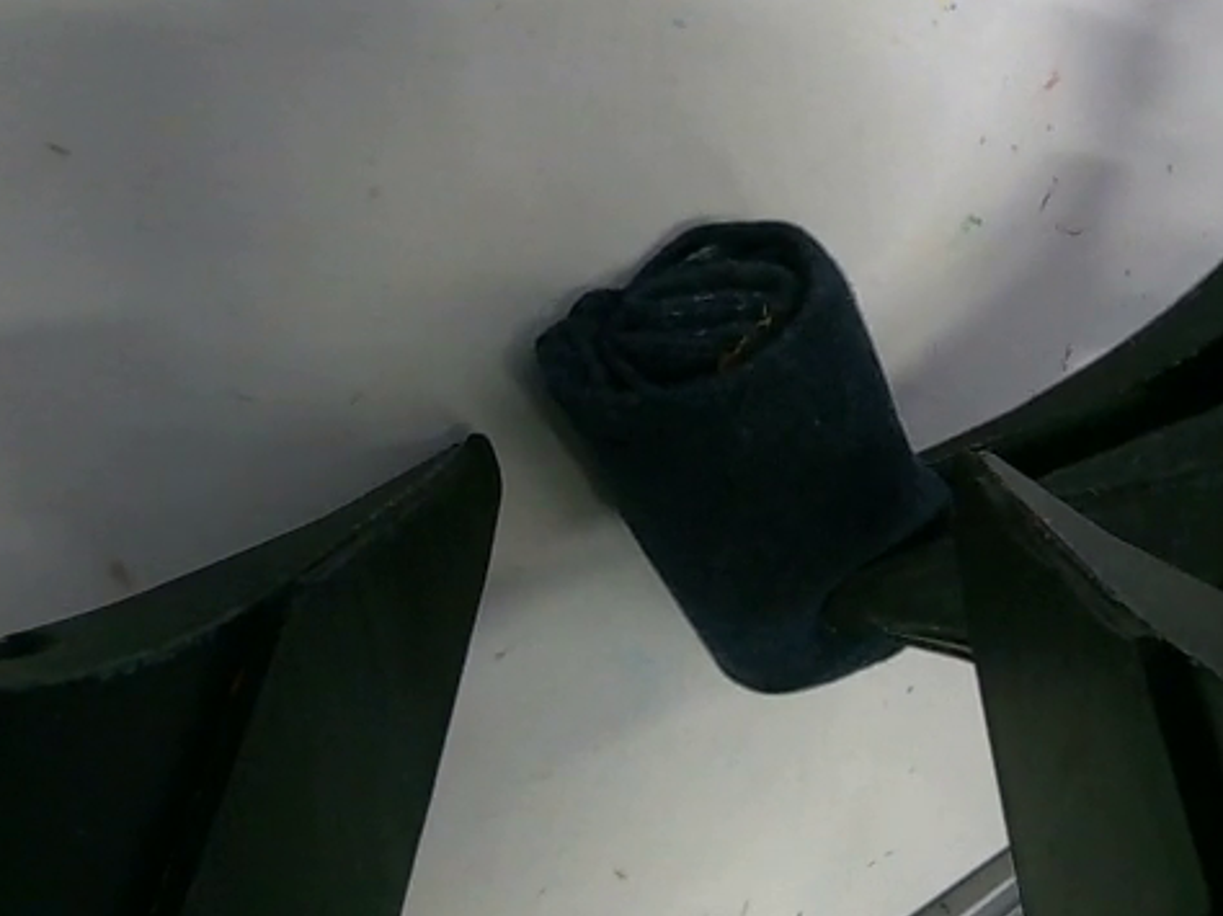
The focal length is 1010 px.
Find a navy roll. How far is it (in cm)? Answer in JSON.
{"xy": [721, 383], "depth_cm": 14.7}
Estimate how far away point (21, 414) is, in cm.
10.9
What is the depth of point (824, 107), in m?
0.181
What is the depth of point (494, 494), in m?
0.153
